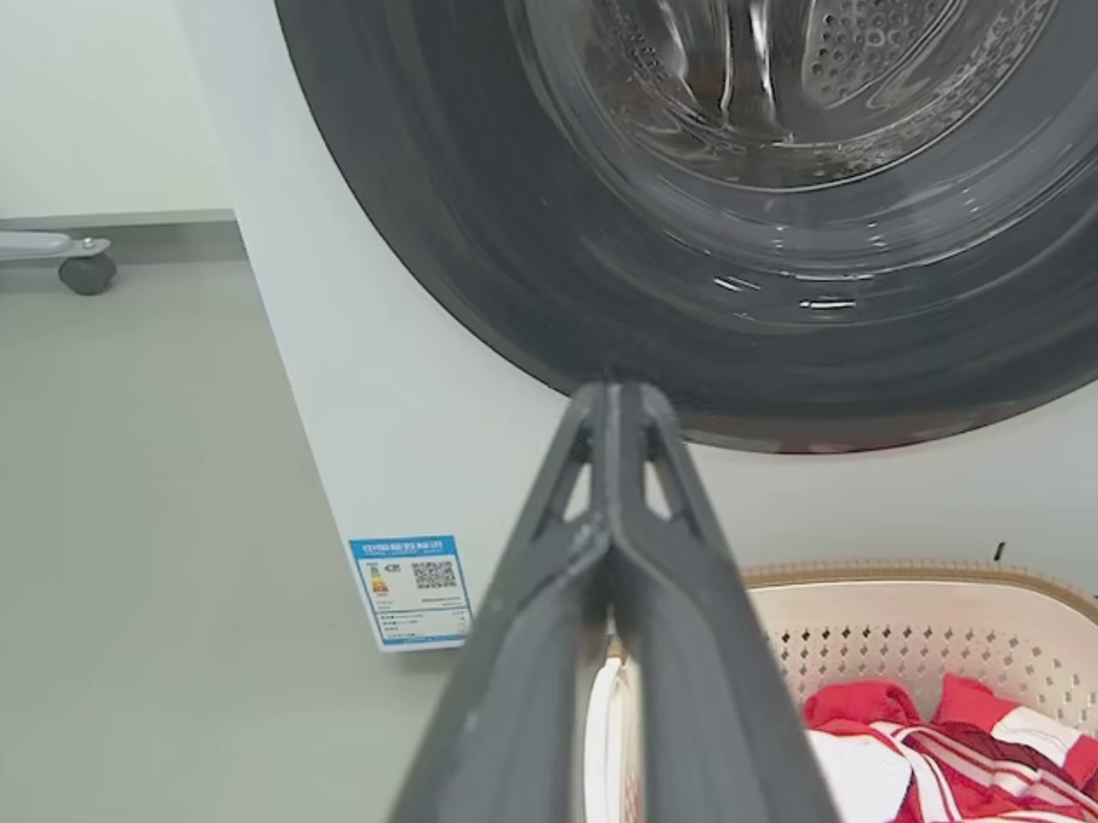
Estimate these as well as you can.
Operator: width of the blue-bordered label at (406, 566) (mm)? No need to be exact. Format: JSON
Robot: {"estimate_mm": 73}
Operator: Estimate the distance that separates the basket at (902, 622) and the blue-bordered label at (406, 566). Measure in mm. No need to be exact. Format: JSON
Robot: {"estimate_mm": 326}
